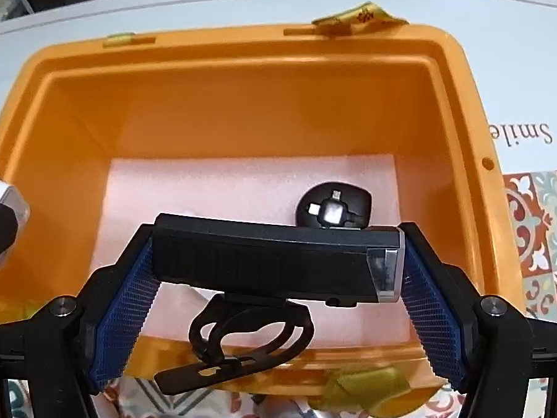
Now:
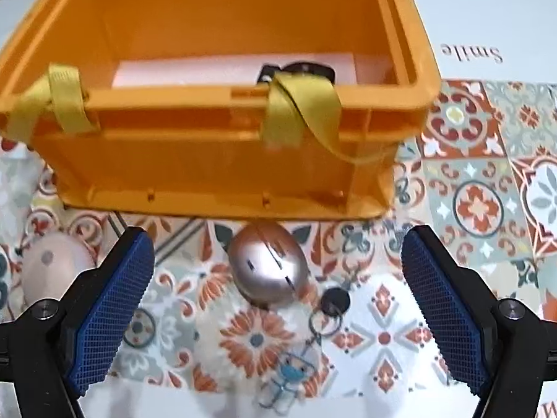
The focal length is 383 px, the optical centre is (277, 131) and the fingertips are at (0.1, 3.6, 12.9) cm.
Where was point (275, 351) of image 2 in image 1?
out of view
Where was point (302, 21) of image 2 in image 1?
[337, 127]
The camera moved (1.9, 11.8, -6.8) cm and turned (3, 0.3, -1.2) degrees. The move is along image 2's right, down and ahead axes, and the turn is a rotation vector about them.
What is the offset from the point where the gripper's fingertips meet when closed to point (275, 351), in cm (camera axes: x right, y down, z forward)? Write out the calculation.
In image 1: out of view, so can't triangulate
Estimated depth: about 23.9 cm
Right of the camera: about -0.1 cm
Down from the camera: about 15.5 cm
From the fingertips = (right, down, depth) - fingertips = (-0.1, 15.5, 23.9) - (0.1, 3.6, 12.9) = (-0.2, 11.9, 11.0) cm
Is that point where the fingertips would close? no
